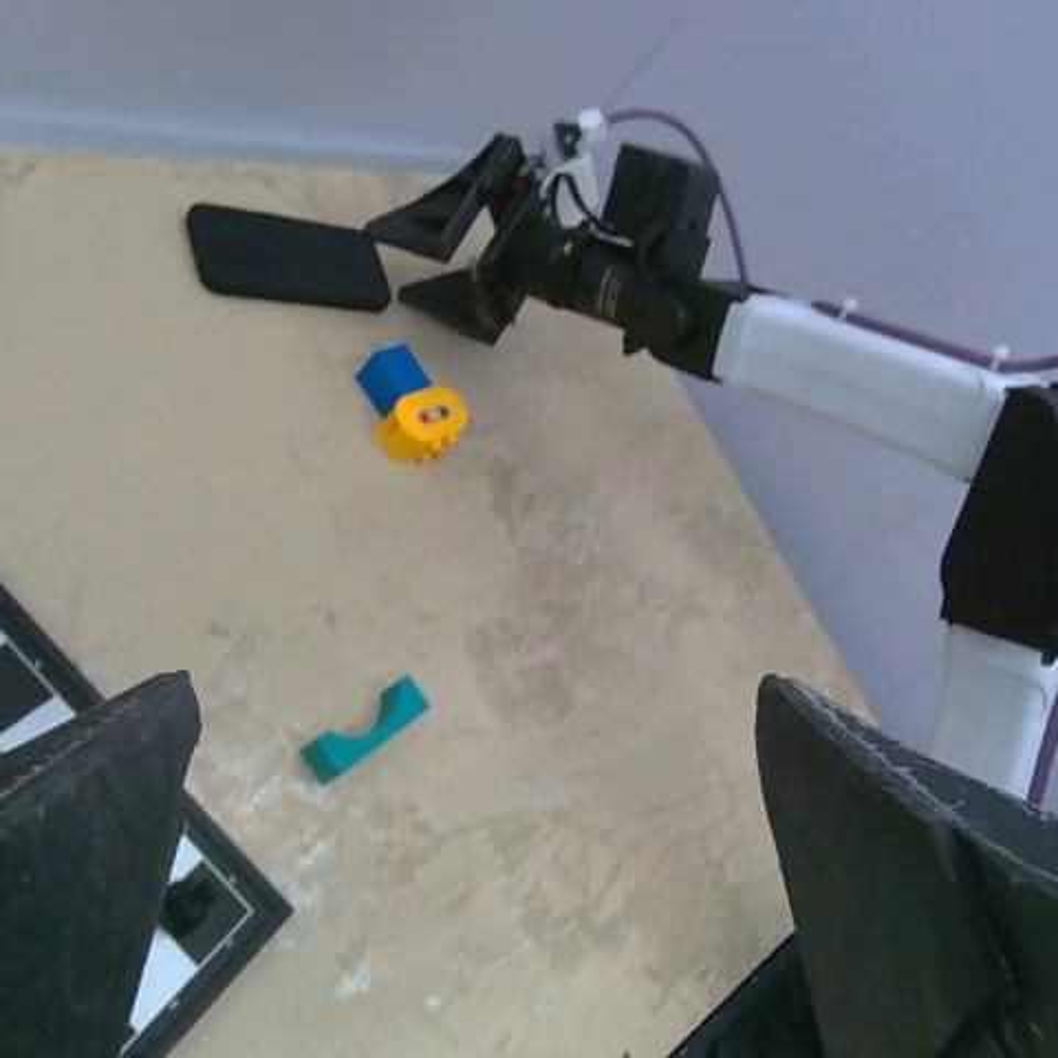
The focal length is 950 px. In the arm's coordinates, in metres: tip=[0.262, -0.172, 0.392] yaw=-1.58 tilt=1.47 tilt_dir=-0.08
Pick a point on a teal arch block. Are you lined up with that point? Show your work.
Teal arch block: pixel (333, 754)
Where the gripper would land if it went straight down: (29, 1008)
Error right in the image ≈ 0.117 m
Error up in the image ≈ 0.133 m
Image right, in the arm's axes = (cos(yaw), sin(yaw)) = (cos(-1.58), sin(-1.58)) = (-0.009, -1.000)
Image up, in the arm's axes = (-sin(yaw), cos(yaw)) = (1.000, -0.009)
Move = error right * image right + error up * image up = 0.117 * (-0.009, -1.000) + 0.133 * (1.000, -0.009) = (0.132, -0.118) m
Goal = tip + move = (0.262, -0.172) + (0.132, -0.118) = (0.394, -0.290) m
Length of the move = sqrt(0.132^2 + (-0.118)^2) = 0.177 m
Lined up (within 0.02 m)? 0.177 >= 0.02, so no
